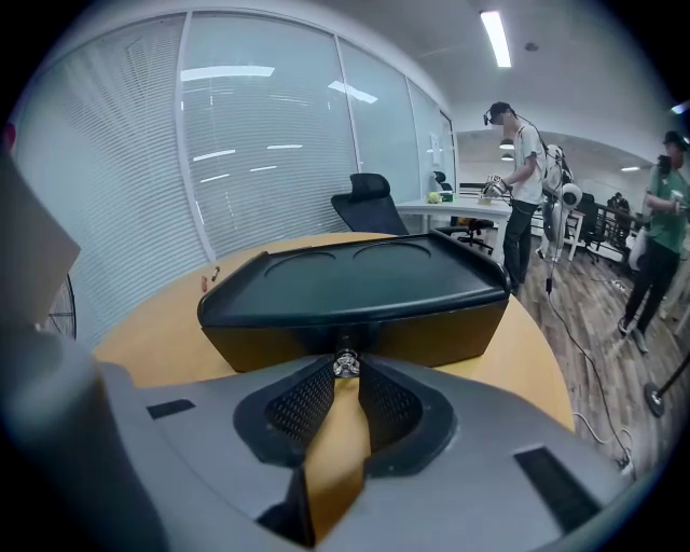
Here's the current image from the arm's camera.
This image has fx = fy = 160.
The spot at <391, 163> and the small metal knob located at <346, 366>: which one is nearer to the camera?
the small metal knob located at <346, 366>

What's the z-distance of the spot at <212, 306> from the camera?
4.6 inches

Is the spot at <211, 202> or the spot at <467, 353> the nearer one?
the spot at <467, 353>

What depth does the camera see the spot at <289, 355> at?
4.9 inches

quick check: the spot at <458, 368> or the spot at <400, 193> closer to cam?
the spot at <458, 368>

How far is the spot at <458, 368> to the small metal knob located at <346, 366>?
3.7 inches

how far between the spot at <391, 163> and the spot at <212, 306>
68.9 inches

